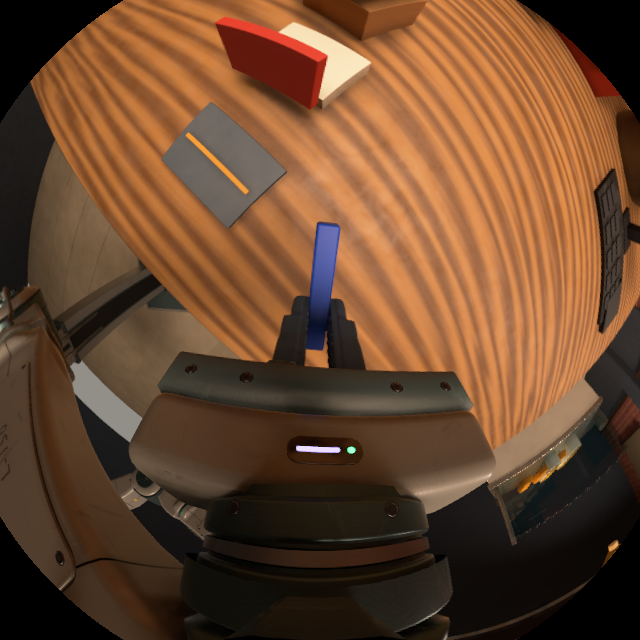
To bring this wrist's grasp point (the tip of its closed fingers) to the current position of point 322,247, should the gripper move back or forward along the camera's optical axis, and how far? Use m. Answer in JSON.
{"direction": "back", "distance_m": 0.037}

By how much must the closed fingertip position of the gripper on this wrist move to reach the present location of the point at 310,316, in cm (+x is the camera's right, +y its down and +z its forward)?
(-0.5, 0.6, -1.3)

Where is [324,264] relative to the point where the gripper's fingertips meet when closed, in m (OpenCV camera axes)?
(0.004, -0.025, -0.031)

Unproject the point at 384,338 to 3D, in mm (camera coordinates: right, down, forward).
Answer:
(117, 34, 399)

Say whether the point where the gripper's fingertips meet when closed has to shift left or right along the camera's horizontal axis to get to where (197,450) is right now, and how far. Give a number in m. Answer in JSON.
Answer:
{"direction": "left", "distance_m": 0.029}

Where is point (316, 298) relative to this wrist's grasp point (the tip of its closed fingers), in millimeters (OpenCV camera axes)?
(-1, -6, -20)

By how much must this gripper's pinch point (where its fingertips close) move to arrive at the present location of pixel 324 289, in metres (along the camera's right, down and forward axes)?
(0.004, -0.011, -0.023)

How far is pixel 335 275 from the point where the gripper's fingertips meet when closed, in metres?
0.190

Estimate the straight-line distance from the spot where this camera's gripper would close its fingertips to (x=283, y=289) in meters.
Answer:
0.203

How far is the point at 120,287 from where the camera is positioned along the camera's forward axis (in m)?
0.673

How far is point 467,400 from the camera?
67mm

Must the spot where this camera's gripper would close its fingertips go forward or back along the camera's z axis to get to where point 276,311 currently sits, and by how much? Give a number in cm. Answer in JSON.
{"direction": "forward", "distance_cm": 21.0}

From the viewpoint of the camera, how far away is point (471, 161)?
0.239 meters

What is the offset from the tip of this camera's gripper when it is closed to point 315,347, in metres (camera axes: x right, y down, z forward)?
(-0.002, 0.028, 0.000)

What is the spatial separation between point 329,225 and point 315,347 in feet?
0.281

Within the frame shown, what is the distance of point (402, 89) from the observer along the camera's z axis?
0.627ft

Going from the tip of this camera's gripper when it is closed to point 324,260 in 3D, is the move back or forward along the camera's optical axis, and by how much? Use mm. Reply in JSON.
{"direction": "back", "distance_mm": 33}

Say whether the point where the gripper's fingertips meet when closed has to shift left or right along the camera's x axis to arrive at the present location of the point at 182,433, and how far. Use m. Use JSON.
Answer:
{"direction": "left", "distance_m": 0.035}

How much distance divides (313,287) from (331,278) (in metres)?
0.013
